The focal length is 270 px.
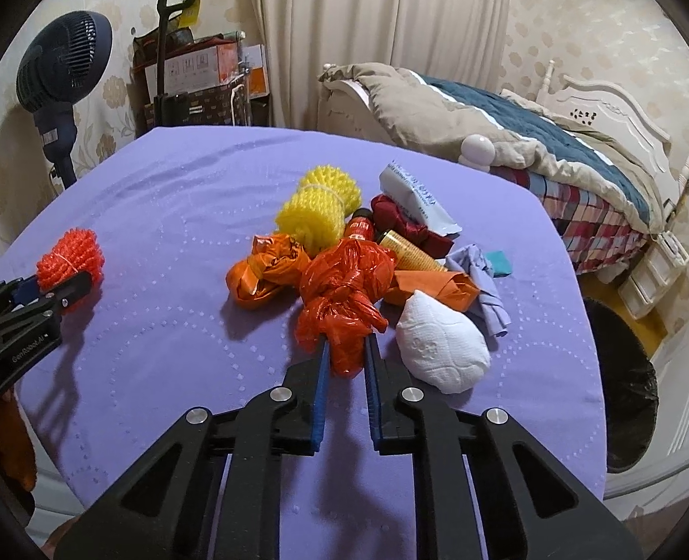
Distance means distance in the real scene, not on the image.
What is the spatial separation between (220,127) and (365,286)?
484mm

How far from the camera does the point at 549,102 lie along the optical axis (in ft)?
4.966

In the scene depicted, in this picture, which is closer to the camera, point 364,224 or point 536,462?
point 536,462

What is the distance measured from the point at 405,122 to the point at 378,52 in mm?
1577

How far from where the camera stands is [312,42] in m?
1.310

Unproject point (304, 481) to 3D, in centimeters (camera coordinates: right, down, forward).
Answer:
(-1.9, 9.6, 10.5)

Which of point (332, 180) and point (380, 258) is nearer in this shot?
point (380, 258)

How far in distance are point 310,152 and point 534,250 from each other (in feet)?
1.004

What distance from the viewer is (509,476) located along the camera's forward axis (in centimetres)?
4.3

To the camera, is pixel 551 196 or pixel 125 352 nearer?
pixel 125 352

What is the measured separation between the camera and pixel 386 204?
0.677 ft

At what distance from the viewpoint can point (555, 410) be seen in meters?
0.125

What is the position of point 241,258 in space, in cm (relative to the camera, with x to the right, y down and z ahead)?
(-8.0, -1.7, 20.2)

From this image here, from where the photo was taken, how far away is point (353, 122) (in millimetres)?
978

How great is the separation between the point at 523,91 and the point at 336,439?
9.607 feet

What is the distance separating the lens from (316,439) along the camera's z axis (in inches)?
2.57

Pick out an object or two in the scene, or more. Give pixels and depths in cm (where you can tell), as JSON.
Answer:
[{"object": "orange plastic bag", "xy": [343, 290], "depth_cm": 12.9}, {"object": "black bin", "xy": [623, 388]}, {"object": "purple tablecloth", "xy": [179, 202], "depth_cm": 25.0}]

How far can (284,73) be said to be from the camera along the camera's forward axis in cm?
143.3
